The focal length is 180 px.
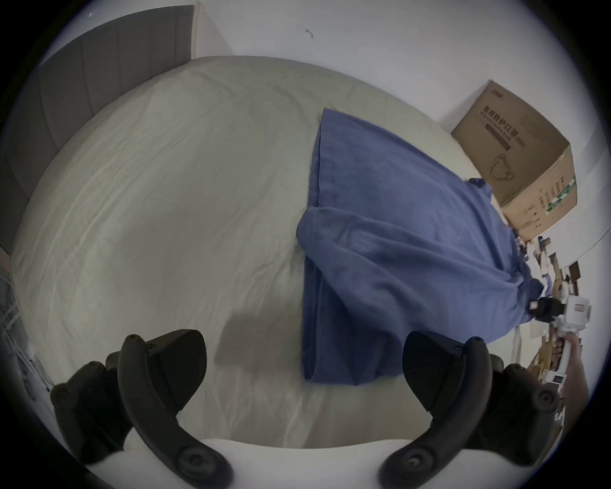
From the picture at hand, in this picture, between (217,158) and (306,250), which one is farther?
(217,158)

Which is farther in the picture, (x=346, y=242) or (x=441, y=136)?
(x=441, y=136)

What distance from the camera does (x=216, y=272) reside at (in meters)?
0.12

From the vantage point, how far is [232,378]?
0.09 meters

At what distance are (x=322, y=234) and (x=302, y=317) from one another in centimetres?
6.9

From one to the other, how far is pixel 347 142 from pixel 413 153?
16.9 centimetres

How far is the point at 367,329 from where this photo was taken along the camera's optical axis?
12.4cm

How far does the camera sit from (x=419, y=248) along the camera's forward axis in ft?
0.54

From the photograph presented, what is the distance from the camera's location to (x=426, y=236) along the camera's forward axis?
0.604 ft

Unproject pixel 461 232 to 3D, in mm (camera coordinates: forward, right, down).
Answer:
(218, 248, -20)

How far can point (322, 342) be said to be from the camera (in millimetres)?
114

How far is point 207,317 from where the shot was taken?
106 millimetres

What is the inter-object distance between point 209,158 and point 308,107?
0.704 ft

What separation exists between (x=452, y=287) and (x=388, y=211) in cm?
11.9

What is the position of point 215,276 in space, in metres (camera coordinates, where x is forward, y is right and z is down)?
(0.119, -0.065, 0.023)

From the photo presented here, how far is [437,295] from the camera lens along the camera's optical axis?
149 millimetres

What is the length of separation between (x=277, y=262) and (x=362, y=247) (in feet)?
0.24

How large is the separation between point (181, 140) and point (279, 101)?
7.38 inches

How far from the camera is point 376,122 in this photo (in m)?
0.31

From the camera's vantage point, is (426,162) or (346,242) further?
(426,162)

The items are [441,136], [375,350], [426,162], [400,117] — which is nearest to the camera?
[375,350]

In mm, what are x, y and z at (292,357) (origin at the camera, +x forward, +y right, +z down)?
(108, -9, 76)

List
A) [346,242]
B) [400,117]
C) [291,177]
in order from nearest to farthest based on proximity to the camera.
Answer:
[346,242] < [291,177] < [400,117]
